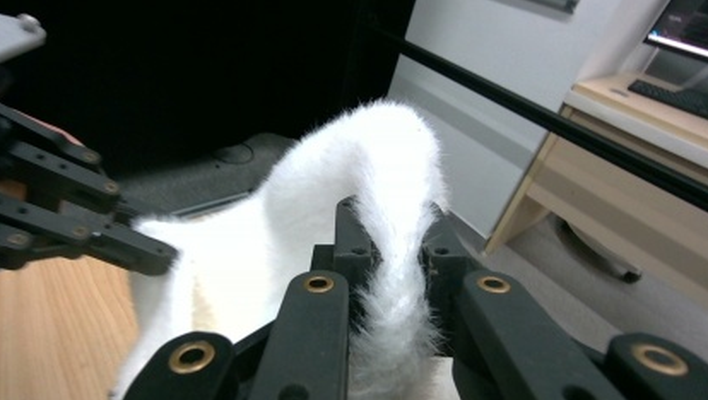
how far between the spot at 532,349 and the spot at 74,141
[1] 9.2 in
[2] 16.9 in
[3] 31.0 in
[1]
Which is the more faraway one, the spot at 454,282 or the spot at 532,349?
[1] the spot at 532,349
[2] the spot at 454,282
[2]
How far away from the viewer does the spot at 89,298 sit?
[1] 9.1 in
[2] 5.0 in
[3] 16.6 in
[3]
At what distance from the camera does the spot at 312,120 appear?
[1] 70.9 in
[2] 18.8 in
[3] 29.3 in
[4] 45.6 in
[1]
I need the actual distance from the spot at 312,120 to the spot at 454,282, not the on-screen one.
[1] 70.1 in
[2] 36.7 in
[1]
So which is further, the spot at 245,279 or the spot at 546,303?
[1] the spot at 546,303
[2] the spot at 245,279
[1]
